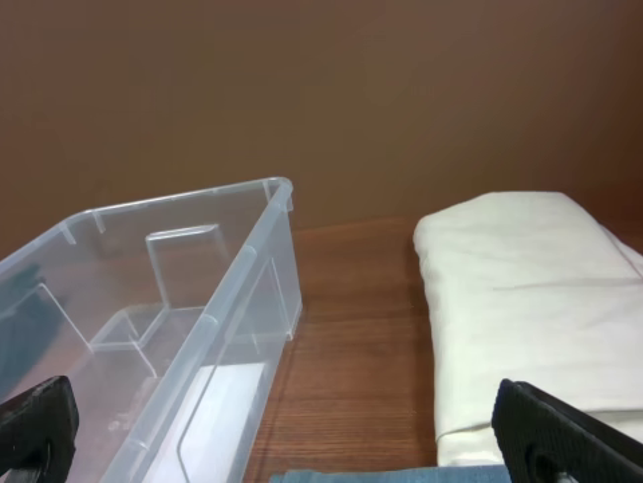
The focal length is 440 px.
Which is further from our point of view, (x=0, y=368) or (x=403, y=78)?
(x=403, y=78)

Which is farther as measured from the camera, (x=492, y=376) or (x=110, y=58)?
(x=110, y=58)

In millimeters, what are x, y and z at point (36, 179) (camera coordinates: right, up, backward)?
(-438, 96, -640)

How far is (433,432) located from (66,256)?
40.2cm

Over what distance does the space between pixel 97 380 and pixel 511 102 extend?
21.91 inches

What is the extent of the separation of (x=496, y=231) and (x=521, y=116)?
0.190 m

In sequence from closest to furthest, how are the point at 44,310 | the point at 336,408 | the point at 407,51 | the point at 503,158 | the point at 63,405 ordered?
the point at 63,405 → the point at 336,408 → the point at 44,310 → the point at 407,51 → the point at 503,158

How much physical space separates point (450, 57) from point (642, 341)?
0.365 m

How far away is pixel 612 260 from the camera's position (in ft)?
1.191

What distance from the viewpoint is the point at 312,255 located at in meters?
0.562

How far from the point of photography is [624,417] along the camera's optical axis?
24.7 centimetres

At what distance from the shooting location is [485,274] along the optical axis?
14.88 inches

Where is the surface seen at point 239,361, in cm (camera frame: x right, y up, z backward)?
(-7.5, -10.8, -38.9)

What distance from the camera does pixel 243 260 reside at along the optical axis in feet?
0.982

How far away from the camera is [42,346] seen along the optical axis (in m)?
0.413

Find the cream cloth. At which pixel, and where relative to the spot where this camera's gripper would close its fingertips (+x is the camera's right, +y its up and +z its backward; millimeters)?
[555, 315], offset (171, -18, -222)

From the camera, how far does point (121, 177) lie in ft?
2.048

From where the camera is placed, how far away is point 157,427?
0.174 meters
